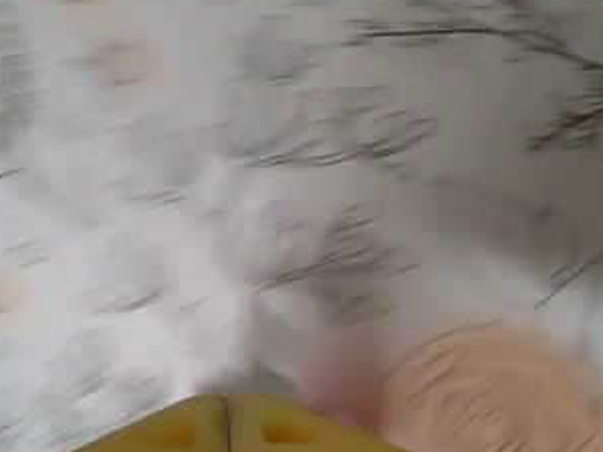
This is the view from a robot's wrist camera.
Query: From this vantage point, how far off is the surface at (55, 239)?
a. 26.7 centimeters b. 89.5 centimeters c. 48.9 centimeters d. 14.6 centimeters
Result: d
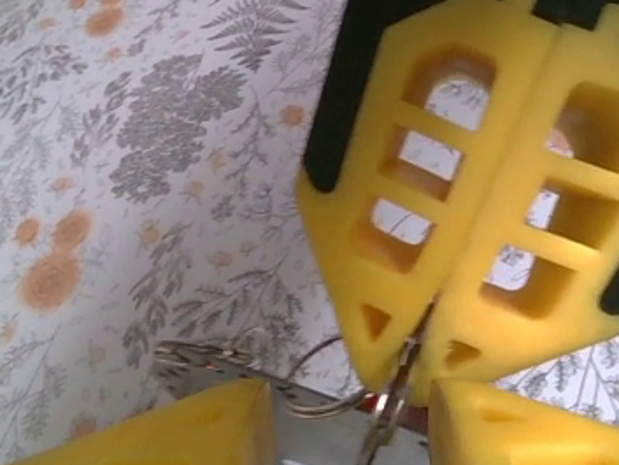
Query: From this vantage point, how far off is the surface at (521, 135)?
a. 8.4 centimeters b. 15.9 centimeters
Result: a
